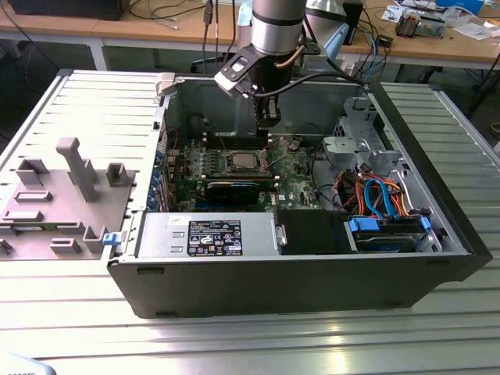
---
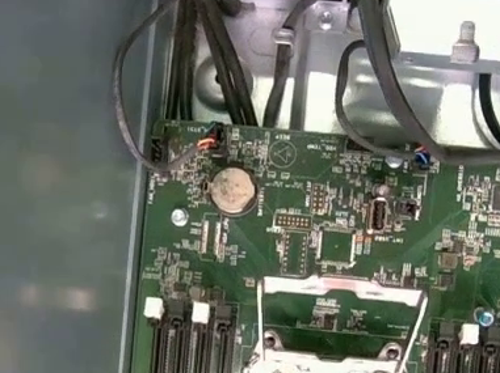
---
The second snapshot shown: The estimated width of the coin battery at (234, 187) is 2.2 cm.
